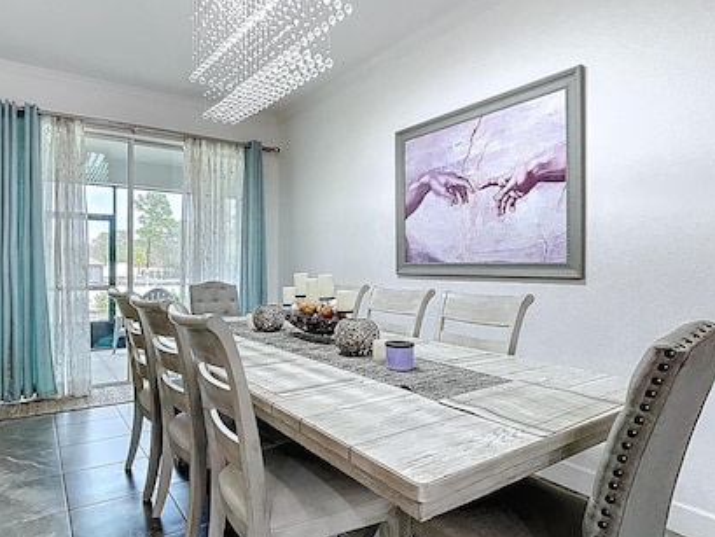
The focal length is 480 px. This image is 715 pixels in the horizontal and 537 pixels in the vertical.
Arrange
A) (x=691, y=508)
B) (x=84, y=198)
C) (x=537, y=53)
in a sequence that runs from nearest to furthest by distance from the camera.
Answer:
1. (x=691, y=508)
2. (x=537, y=53)
3. (x=84, y=198)

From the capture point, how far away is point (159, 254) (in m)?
4.24

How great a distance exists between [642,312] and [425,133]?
1.67 metres

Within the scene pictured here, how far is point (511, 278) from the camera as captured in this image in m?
2.67

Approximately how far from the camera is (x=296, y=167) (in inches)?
184

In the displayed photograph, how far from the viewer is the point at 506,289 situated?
270 centimetres

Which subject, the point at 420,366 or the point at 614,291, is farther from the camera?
the point at 614,291

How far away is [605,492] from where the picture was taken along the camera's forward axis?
3.02 feet

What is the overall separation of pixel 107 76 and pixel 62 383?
2.51 metres

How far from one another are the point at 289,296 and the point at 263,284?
211 cm

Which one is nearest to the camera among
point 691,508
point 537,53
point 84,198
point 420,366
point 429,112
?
point 420,366

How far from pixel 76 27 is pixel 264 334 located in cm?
243

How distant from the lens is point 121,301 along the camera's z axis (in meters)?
2.14

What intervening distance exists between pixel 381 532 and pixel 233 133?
4.08m

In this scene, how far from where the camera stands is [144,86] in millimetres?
4034

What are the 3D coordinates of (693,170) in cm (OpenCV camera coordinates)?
(134, -40, 200)

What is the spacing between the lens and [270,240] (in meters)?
4.91

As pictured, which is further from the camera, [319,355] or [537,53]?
[537,53]

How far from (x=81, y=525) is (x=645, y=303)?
2.56m

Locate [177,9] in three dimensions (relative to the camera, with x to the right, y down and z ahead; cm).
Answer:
(-111, -159, 285)

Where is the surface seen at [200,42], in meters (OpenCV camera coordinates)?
(-1.08, -1.53, 3.17)

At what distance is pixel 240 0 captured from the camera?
250cm

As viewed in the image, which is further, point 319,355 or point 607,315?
point 607,315
